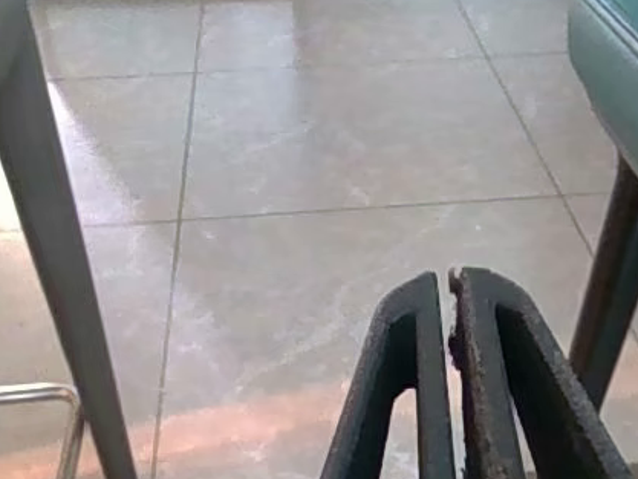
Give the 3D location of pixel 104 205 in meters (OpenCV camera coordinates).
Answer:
(-0.346, -0.052, 1.640)

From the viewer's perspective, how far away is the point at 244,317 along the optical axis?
136.5 centimetres

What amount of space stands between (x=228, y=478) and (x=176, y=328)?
11.90 inches

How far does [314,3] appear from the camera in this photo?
7.847 ft

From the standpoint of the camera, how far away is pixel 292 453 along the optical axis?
1.132m

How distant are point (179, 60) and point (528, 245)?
973 millimetres

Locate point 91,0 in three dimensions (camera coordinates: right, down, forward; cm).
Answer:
(-54.5, -57.1, 247.5)

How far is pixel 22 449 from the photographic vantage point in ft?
3.796

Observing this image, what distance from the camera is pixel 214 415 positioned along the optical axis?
3.922 feet

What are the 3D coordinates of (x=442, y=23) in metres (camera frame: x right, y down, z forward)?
(0.283, -0.481, 2.260)

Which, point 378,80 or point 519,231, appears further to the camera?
point 378,80

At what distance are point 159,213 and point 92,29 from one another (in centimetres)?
86.4

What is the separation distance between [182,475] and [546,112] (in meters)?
1.073

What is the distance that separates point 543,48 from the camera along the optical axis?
2.118m

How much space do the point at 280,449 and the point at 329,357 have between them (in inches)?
7.04

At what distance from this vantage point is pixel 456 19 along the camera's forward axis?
2.275m

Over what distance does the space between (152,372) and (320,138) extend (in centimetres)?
67.6

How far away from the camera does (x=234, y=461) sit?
1.125 m

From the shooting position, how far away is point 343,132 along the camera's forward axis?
1.826 metres
